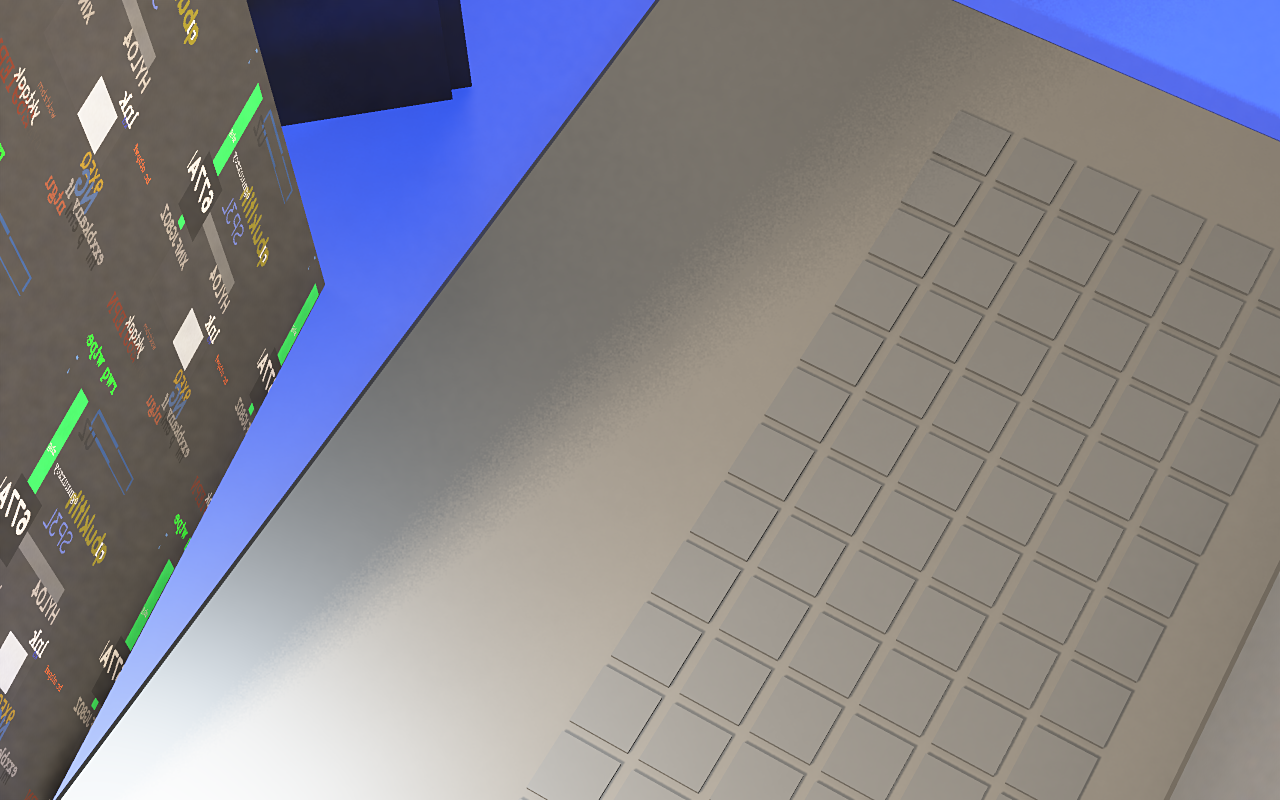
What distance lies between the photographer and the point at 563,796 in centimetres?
47.4

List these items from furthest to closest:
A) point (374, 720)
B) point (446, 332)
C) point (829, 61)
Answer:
point (829, 61) > point (446, 332) > point (374, 720)

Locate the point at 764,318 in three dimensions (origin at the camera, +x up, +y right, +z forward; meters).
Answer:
(0.021, 0.033, 0.538)

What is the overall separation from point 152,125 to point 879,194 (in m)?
0.209

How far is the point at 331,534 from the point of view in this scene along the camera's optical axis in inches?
20.05

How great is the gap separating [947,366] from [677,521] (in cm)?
8.3

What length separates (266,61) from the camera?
56.0cm

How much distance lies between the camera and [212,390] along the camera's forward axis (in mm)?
505

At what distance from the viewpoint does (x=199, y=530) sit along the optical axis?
524mm

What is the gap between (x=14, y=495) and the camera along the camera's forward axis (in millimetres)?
422

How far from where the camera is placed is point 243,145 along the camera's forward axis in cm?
47.8

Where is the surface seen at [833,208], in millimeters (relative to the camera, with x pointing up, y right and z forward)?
(52, 52, 554)

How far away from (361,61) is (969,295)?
0.179 metres

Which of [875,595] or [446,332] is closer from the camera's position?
[875,595]

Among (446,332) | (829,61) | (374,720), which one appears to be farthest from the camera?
(829,61)

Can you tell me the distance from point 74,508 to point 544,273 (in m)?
0.148

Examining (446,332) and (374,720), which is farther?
(446,332)

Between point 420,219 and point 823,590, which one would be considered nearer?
point 823,590

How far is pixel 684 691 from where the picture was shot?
1.596 feet

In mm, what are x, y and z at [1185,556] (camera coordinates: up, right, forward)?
(-38, 134, 503)

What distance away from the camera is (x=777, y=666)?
1.609 feet

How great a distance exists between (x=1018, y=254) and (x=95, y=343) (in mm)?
243

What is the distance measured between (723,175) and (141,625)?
0.638 feet
